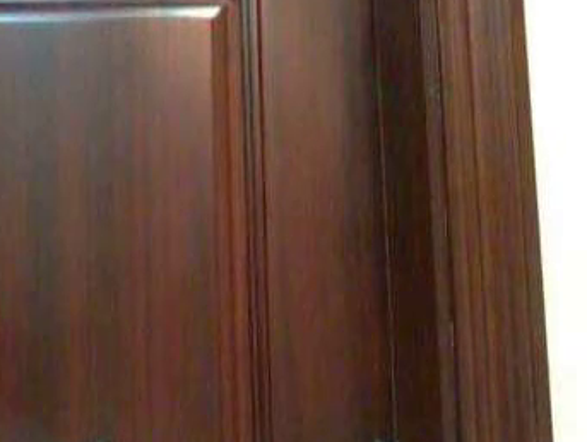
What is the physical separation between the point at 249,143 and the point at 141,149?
0.102m

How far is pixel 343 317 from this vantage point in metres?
0.529

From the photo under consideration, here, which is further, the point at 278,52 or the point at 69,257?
the point at 278,52

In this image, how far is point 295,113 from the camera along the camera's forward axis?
0.546 meters

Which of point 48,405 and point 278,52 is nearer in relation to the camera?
point 48,405

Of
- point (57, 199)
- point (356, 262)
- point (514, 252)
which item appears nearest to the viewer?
point (514, 252)

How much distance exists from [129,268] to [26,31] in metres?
0.195

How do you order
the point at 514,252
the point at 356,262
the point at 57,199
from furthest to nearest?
the point at 356,262 → the point at 57,199 → the point at 514,252

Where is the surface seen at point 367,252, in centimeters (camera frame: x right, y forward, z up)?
(6.7, 54.1, -2.3)

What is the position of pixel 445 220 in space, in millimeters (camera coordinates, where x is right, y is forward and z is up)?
(117, 459, 0)

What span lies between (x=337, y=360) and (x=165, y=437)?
0.169m

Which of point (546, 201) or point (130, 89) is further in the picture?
point (130, 89)

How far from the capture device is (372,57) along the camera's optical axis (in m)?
0.565

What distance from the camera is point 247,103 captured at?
21.16 inches

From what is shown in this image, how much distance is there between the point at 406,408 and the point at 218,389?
0.547 feet

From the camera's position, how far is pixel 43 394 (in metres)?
0.467

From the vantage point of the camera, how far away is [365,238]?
54.3 centimetres

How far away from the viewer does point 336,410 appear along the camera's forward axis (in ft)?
1.694

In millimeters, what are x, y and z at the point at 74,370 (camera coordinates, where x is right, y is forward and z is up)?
(-199, 475, -102)

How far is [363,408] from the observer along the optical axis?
1.710 feet

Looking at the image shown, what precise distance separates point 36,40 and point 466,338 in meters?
0.424

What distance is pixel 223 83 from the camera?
0.535 m

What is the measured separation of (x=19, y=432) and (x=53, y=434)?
0.100 ft
